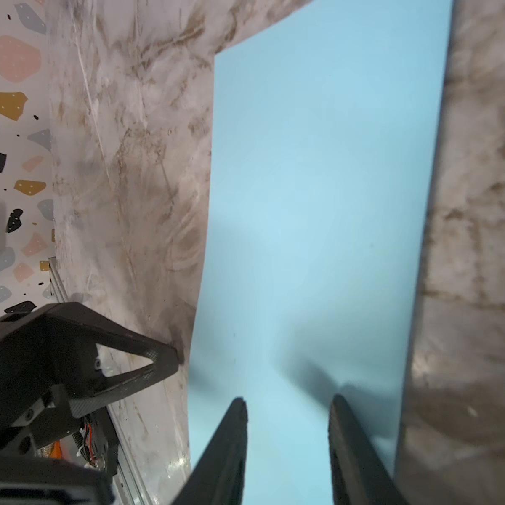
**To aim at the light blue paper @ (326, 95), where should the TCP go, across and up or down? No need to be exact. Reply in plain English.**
I'd say 1 inch right and 3 inches up.

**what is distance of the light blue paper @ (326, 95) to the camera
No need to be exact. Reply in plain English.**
3 inches from the camera.

